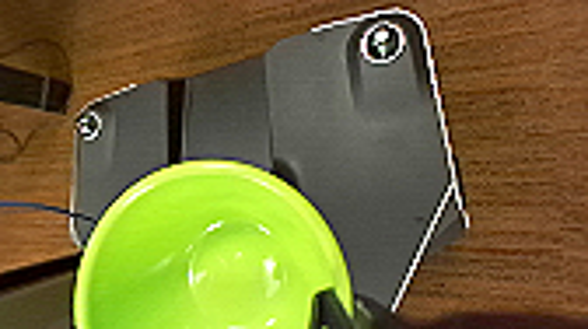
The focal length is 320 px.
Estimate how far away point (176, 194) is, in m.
0.150
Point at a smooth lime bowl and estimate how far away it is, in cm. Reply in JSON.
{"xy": [211, 253], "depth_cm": 16.7}
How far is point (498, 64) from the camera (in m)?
0.494
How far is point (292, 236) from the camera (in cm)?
15.5
